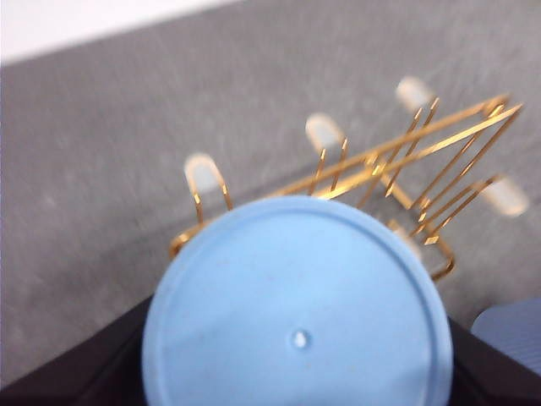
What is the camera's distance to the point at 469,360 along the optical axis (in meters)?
0.08

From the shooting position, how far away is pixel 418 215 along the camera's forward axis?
0.39m

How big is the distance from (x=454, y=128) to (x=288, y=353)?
44.5 centimetres

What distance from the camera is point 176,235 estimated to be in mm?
366

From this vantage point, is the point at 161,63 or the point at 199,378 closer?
the point at 199,378

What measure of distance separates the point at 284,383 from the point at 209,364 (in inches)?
0.57

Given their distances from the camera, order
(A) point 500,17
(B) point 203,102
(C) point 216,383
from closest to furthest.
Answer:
(C) point 216,383 → (B) point 203,102 → (A) point 500,17

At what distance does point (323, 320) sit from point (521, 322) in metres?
0.27

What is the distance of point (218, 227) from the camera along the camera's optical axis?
0.08 m

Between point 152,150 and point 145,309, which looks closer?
point 145,309

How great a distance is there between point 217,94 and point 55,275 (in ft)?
0.84

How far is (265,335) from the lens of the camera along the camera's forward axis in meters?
0.07

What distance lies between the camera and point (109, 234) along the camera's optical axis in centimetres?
36.2

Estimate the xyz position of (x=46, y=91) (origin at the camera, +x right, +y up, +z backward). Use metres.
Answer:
(-0.269, 0.127, -0.443)

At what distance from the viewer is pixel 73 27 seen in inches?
18.31

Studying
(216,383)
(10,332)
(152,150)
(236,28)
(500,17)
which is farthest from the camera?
(500,17)

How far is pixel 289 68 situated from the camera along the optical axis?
0.49 meters

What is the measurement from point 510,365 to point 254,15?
54.9 cm

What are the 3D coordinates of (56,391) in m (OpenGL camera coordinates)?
(-0.041, -0.034, -0.070)

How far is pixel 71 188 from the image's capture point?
384 millimetres

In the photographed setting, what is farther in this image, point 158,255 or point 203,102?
point 203,102

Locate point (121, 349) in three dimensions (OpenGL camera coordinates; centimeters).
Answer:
(-3.5, -3.2, -8.4)
